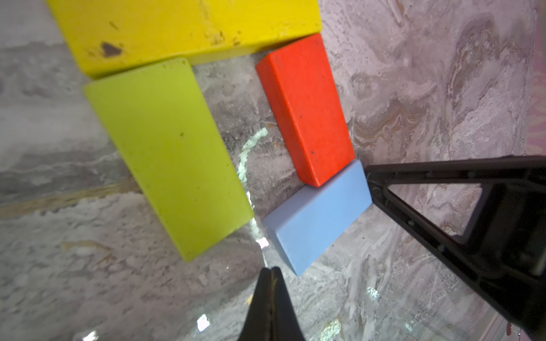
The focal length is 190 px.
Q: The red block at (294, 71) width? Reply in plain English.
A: About 3.1 centimetres, judging by the image.
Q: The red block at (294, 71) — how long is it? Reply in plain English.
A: Around 5.9 centimetres, longest side.
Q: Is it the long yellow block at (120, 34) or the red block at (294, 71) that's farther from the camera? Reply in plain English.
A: It's the red block.
